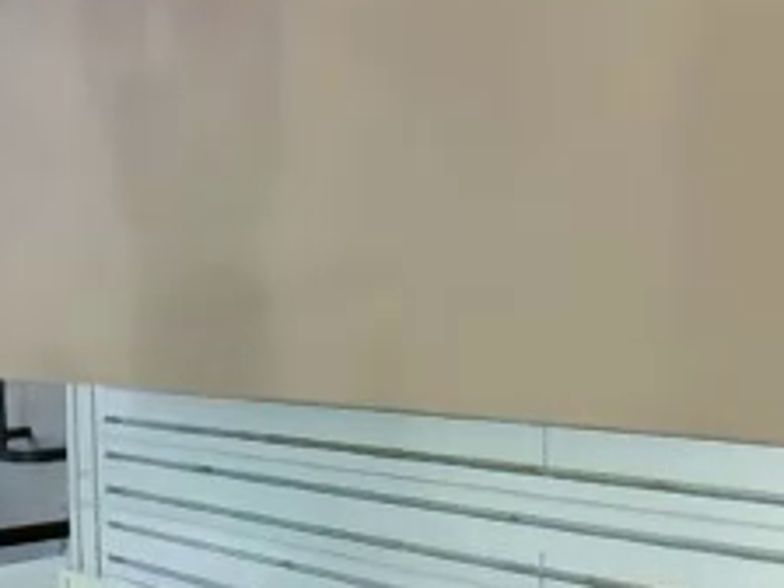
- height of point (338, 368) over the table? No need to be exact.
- 0 cm
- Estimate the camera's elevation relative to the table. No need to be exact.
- 45 cm
